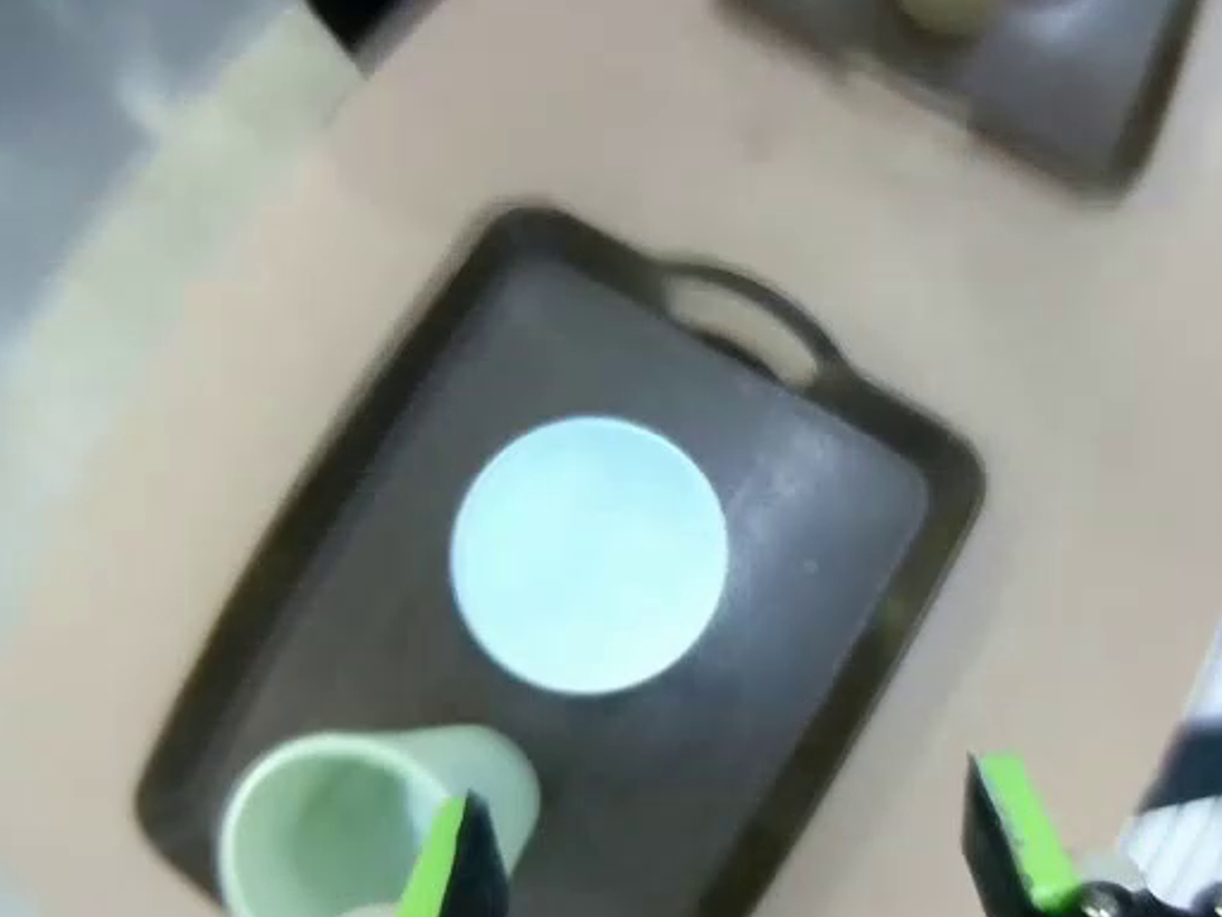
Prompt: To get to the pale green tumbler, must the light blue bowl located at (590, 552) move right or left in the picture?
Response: left

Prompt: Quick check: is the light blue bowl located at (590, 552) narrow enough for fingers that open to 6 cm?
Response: No.

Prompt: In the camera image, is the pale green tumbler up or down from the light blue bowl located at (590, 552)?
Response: down

